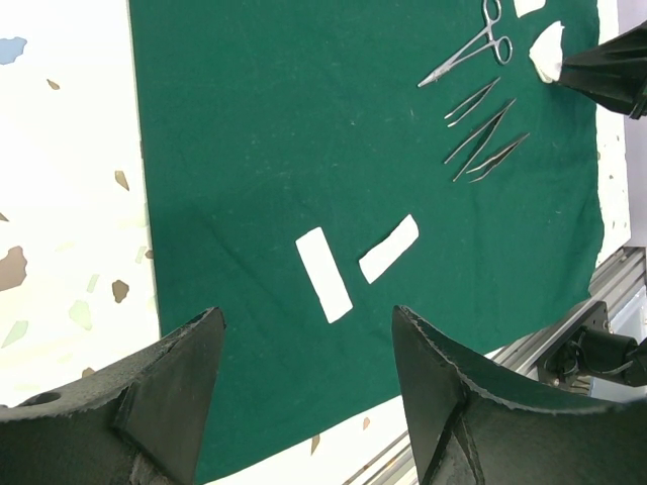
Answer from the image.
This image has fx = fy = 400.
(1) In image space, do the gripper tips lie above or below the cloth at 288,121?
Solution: In the camera image, the gripper tips are below the cloth at 288,121.
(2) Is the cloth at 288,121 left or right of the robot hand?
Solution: Left, I think.
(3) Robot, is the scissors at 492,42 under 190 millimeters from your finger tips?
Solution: Nope.
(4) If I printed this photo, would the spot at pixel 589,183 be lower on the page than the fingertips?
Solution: Nope.
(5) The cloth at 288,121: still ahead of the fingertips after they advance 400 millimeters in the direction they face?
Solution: Nope.
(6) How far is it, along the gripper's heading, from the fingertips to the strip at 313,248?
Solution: About 108 millimeters.
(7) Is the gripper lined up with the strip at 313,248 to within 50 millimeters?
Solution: Nope.
